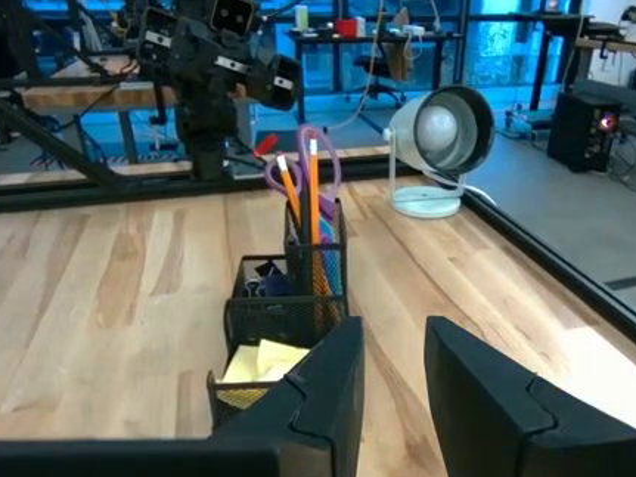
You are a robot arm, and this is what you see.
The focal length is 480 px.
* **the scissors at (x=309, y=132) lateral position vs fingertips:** Left by 0.060 meters
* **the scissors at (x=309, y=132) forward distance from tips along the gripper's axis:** 0.400 meters
